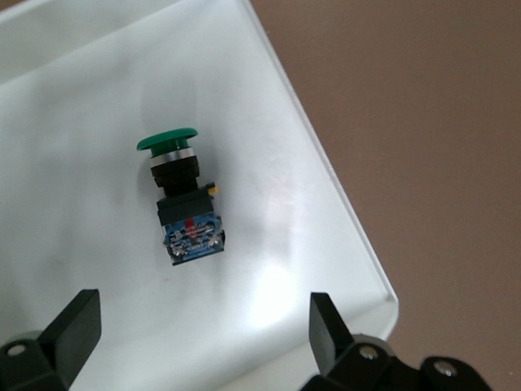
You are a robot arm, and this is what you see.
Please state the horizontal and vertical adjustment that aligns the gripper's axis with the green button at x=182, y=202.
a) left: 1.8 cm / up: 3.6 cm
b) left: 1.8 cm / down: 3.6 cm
a
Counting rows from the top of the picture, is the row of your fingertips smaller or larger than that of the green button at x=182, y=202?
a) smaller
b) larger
b
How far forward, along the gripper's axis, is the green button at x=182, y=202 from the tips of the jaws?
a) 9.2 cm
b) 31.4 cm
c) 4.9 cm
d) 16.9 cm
c
